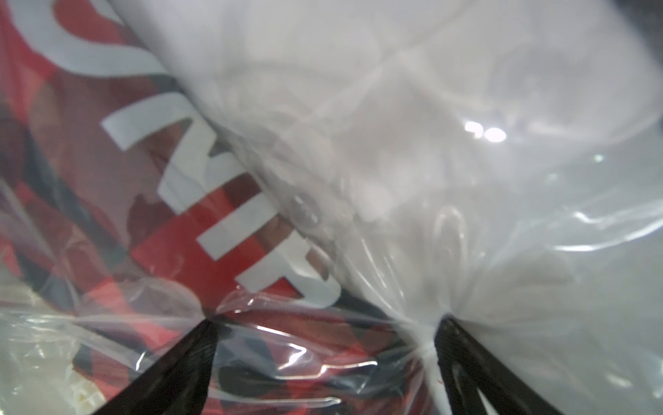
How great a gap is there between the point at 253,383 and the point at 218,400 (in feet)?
0.07

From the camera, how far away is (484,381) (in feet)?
0.23

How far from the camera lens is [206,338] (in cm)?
8.7

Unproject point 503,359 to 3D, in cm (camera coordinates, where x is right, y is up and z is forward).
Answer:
(7.2, -5.9, 9.5)

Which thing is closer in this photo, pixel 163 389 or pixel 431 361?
pixel 163 389

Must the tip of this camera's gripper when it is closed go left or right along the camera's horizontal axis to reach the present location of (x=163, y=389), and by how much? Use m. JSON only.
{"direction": "left", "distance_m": 0.047}

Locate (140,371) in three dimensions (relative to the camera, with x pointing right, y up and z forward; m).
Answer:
(-0.088, -0.073, 0.110)

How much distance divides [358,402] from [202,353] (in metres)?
0.07

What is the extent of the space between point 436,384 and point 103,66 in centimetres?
16.5

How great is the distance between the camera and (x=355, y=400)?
100 millimetres

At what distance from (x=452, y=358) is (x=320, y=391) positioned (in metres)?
0.06

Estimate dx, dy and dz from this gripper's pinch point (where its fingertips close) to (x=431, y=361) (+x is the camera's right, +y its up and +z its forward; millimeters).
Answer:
(44, -12, 5)

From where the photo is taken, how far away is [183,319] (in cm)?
9.5

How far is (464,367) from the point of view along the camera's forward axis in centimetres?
8.0

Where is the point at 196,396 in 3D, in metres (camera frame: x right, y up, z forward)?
(-0.047, -0.063, 0.082)

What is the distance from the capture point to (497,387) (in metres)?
0.07

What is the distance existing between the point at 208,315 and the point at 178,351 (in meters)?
0.02

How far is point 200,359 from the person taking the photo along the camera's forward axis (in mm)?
84

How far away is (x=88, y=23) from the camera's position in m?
0.07

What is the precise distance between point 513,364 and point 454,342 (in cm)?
3.5

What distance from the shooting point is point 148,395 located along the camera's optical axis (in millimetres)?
61

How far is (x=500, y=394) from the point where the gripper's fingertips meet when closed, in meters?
0.06
